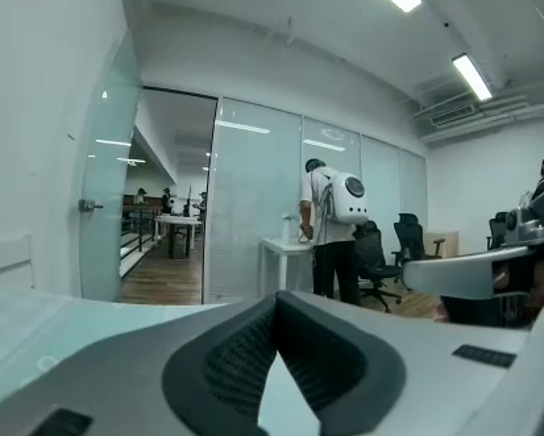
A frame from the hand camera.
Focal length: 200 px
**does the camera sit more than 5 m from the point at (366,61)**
no

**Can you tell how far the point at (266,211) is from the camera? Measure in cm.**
216 cm

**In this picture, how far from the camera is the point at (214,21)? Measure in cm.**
173 cm

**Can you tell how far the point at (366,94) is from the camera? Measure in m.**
2.76 m

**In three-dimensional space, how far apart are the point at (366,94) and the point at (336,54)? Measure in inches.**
37 in

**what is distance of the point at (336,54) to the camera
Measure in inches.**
85 in

